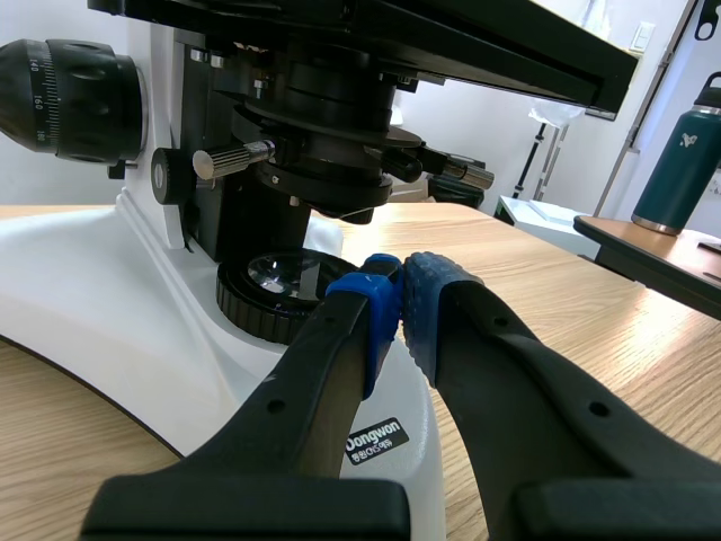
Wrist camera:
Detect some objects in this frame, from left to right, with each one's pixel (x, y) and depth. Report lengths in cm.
- white microscope: [224, 124], 17.8 cm
- green water bottle: [691, 157], 85.6 cm

